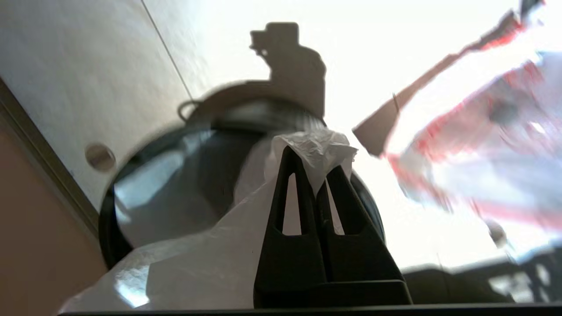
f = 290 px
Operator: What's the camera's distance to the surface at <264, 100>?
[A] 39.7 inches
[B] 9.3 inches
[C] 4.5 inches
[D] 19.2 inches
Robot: [D]
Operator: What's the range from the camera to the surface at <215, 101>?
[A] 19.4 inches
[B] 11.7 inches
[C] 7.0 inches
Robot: [A]
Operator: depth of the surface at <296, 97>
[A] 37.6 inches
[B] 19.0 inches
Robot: [B]
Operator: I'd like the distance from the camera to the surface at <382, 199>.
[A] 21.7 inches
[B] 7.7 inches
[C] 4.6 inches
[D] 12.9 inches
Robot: [A]
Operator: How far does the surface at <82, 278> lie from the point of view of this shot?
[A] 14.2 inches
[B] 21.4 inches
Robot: [B]
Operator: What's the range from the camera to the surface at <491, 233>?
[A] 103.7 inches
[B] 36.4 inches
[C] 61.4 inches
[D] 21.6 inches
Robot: [D]
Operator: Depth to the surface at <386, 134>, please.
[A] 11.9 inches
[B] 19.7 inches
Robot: [B]
